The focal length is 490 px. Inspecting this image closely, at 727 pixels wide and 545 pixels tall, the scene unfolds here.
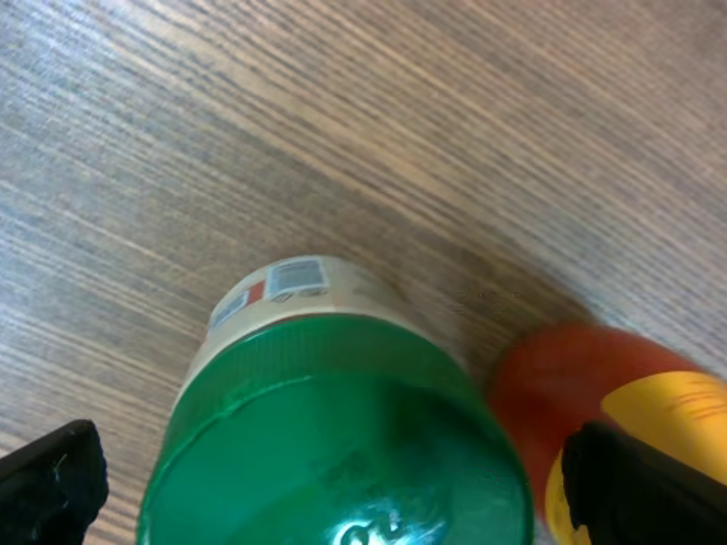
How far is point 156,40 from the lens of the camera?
0.437 feet

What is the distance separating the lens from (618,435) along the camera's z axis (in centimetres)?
8.7

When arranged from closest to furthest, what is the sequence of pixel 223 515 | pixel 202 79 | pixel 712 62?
pixel 223 515 < pixel 202 79 < pixel 712 62

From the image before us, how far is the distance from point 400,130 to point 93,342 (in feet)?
0.377

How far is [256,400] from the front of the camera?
7.5 centimetres

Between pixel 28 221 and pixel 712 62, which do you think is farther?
pixel 712 62

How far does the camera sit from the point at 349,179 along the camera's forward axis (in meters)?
0.149

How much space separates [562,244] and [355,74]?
0.282ft

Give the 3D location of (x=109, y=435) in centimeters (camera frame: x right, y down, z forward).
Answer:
(-8.3, 5.3, 15.6)

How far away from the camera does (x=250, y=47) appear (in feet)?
0.451

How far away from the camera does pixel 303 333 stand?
0.288 feet

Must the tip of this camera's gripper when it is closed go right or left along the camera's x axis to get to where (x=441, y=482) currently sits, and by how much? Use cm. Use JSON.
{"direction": "right", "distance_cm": 1.8}

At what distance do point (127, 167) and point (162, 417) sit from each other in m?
0.080

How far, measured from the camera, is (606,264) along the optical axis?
168 mm

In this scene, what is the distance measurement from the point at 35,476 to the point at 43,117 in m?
0.103

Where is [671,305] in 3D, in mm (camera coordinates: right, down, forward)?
(108, 11, 176)

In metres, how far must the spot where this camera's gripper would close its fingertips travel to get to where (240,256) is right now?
0.074

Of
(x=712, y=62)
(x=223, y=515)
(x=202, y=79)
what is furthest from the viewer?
(x=712, y=62)

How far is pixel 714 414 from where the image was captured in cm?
11.2

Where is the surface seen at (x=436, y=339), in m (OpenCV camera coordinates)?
(0.024, 0.022, 0.165)

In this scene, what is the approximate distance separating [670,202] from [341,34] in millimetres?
120

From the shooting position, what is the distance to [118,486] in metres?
0.161

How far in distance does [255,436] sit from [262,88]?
10.3cm

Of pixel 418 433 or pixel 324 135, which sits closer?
pixel 418 433

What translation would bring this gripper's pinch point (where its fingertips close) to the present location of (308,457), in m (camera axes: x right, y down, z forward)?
(-0.003, -0.005, -0.020)

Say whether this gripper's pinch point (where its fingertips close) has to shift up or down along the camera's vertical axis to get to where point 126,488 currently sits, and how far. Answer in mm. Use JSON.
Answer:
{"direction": "down", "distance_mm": 39}

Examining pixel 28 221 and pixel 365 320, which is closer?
pixel 365 320
